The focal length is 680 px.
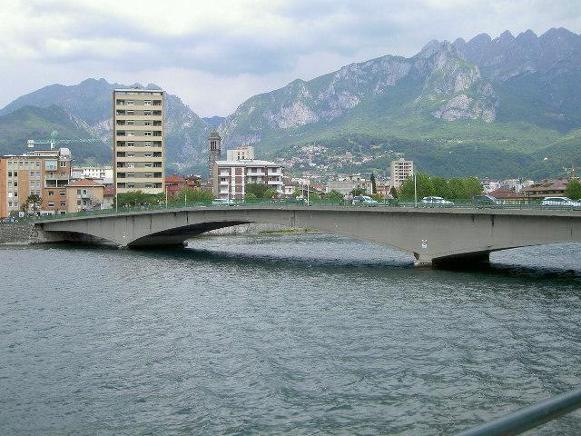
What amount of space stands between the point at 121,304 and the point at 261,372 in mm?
22051

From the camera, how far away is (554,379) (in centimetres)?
2633

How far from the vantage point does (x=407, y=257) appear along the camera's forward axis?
77.7 meters

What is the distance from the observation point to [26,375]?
93.8 feet

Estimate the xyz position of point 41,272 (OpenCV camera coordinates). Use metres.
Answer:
(-24.86, 5.48, 68.19)

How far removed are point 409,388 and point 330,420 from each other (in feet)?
14.5

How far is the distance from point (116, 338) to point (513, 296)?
27.0m

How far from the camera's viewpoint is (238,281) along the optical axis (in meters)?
59.7

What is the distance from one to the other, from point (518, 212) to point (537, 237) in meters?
2.71

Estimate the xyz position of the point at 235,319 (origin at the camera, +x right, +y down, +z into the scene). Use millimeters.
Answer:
(-3249, 5988, 40438)

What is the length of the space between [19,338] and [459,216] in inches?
1600

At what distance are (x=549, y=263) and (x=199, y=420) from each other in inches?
2113

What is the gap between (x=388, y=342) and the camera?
3300 centimetres

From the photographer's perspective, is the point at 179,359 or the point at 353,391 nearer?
the point at 353,391

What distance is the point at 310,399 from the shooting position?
24.7 meters

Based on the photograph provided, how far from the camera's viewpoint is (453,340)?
3362 centimetres

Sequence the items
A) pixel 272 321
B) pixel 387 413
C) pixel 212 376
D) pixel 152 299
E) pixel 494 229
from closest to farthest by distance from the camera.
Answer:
pixel 387 413, pixel 212 376, pixel 272 321, pixel 152 299, pixel 494 229

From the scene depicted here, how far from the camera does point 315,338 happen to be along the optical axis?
34.5m

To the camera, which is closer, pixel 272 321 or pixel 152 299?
pixel 272 321

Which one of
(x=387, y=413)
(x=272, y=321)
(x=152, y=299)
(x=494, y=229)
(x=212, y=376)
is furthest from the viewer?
(x=494, y=229)

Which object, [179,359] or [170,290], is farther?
[170,290]

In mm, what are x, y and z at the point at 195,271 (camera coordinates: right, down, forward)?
(-9515, 5326, 68562)

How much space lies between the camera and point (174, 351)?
32625mm
